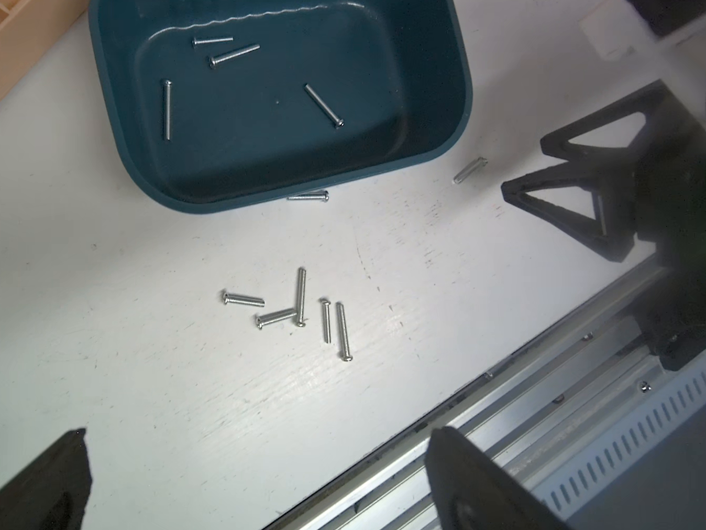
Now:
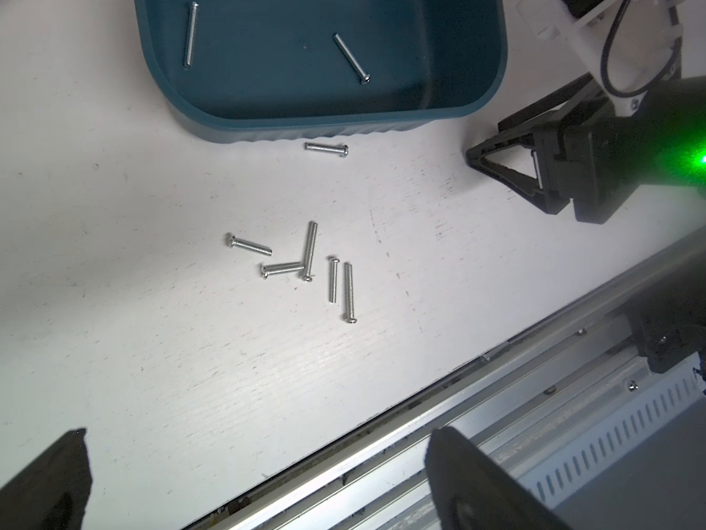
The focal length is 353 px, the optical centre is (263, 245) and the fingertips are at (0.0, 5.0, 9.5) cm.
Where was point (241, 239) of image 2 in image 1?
[235, 294]
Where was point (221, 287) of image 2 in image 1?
[220, 342]
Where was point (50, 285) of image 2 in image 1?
[64, 361]
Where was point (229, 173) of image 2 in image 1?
[217, 234]
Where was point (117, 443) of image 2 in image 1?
[139, 496]
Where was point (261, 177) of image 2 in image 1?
[247, 233]
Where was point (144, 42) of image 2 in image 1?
[117, 138]
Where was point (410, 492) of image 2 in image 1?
[422, 514]
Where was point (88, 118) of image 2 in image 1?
[82, 204]
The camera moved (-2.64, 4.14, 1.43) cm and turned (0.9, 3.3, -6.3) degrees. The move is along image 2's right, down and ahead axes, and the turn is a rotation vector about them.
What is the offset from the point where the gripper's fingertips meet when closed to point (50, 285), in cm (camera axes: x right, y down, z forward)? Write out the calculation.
Match in image 1: (64, 361)
Lens distortion: small, but non-square pixels can throw off triangulation
Depth by eye ≈ 23.5 cm
Right of the camera ≈ -14.2 cm
Down from the camera ≈ 2.5 cm
From the fingertips = (right, down, depth) - fingertips = (-14.2, 2.5, 23.5) - (0.0, 5.0, 9.5) = (-14.2, -2.5, 14.0) cm
Between the fingers? no
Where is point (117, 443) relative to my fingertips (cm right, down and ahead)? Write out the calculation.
Match in image 1: (139, 496)
Lens distortion: small, but non-square pixels can throw off triangulation
Depth by eye ≈ 23.9 cm
Right of the camera ≈ -9.9 cm
Down from the camera ≈ 12.5 cm
From the fingertips = (right, down, depth) - fingertips = (-9.9, 12.5, 23.9) - (0.0, 5.0, 9.5) = (-9.9, 7.5, 14.4) cm
Between the fingers? no
